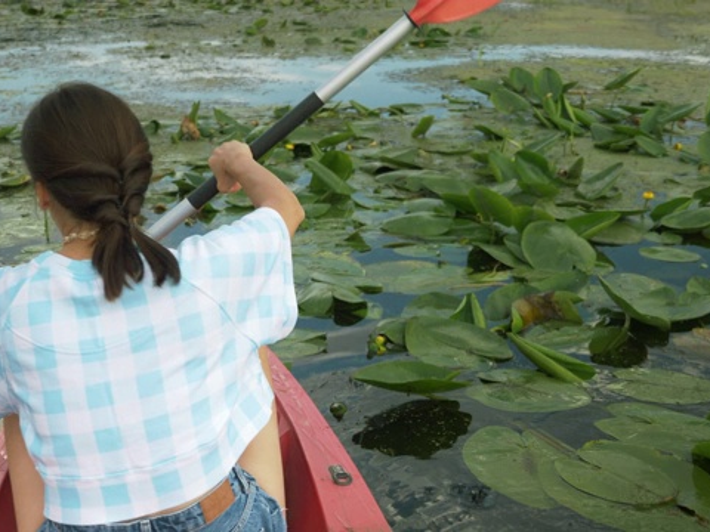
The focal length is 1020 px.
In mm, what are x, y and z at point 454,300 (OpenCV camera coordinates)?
(225, 78, 2297)

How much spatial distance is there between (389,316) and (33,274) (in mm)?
1372

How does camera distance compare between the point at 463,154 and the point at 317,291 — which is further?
the point at 463,154

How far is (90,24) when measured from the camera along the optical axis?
7.59 meters

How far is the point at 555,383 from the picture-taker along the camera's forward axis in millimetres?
1938

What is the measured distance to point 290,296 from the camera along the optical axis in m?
1.18

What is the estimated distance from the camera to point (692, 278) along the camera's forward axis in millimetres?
2318

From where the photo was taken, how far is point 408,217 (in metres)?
2.80

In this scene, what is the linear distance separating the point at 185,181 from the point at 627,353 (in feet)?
5.39

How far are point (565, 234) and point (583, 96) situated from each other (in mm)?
2204

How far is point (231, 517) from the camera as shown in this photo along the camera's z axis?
44.7 inches

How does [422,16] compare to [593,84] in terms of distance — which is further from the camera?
[593,84]

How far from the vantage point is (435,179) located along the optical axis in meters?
3.08

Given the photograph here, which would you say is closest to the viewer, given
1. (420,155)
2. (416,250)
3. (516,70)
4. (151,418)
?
(151,418)

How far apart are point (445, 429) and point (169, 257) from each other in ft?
3.19

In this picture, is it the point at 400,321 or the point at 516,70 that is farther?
the point at 516,70

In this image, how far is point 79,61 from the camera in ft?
19.5

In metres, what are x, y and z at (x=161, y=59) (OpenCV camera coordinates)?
(-1.14, -1.22, 6.03)

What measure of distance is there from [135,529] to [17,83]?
4.64m

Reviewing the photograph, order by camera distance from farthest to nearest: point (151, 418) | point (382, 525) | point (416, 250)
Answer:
1. point (416, 250)
2. point (382, 525)
3. point (151, 418)

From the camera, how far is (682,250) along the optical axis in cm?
267

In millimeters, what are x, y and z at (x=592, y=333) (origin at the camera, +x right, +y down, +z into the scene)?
(494, 140, 2112)

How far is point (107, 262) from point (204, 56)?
5.38 metres
